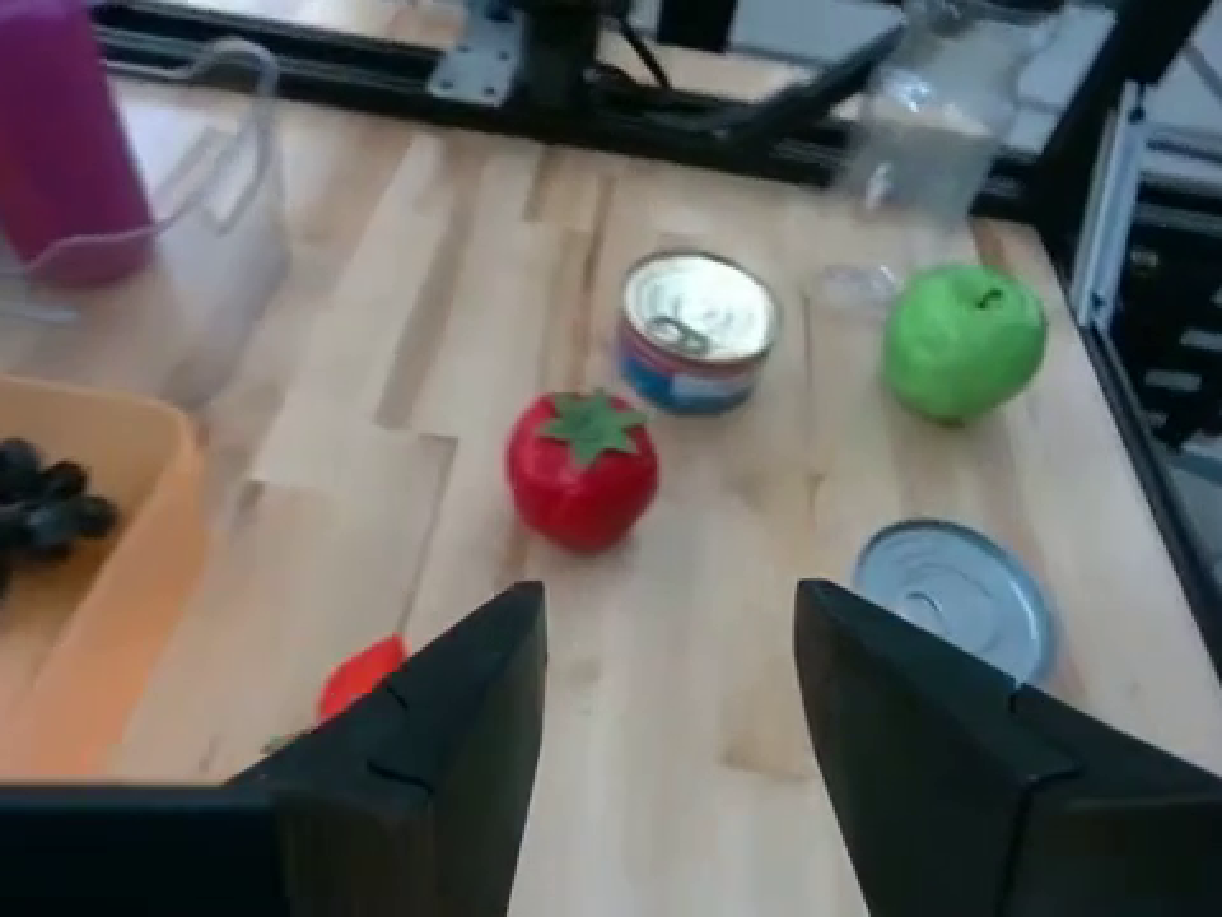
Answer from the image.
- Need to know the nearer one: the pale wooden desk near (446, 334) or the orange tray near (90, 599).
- Going with the orange tray.
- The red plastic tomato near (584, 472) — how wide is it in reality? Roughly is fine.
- About 0.06m, judging by the image.
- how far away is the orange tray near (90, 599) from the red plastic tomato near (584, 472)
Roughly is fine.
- Around 0.17m, point to point.
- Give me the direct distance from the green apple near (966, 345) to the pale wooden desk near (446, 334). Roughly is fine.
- Approximately 0.27m.
